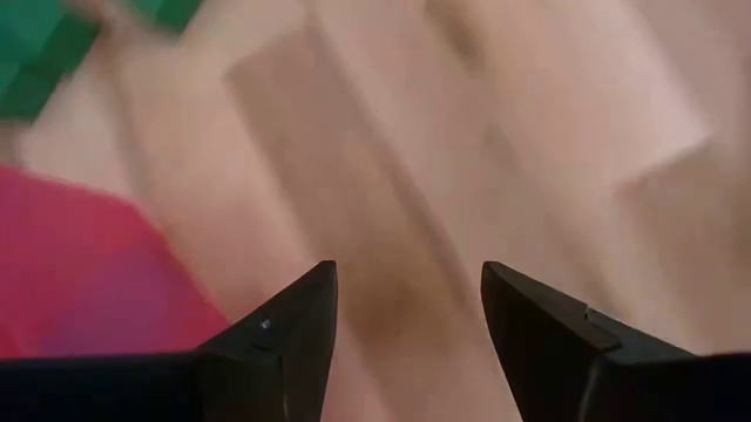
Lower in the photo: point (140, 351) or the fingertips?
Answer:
point (140, 351)
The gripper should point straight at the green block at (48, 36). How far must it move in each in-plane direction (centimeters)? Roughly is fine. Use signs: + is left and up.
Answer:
[+13, +7]
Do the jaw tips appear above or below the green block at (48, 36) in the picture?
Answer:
below
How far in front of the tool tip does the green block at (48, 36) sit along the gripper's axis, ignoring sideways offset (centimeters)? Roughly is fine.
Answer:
5
